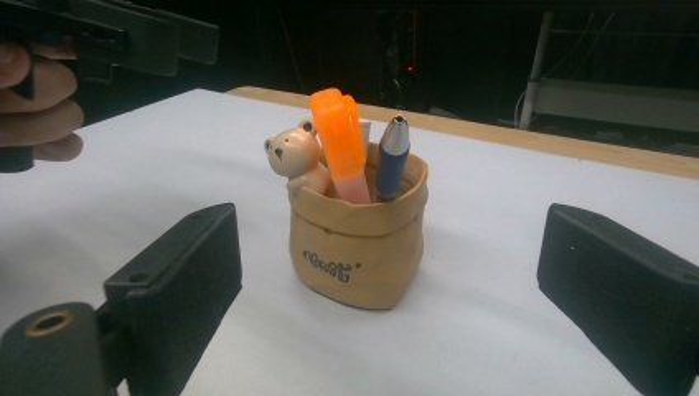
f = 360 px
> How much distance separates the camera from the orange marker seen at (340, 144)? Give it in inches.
6.4 inches
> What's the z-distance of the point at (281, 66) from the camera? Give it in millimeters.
1454 millimeters
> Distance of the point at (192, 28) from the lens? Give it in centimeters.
23.2 centimeters
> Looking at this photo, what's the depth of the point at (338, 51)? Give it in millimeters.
1494 millimeters
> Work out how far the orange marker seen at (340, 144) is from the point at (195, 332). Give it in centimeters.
10.9 centimeters
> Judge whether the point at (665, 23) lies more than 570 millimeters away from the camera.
yes
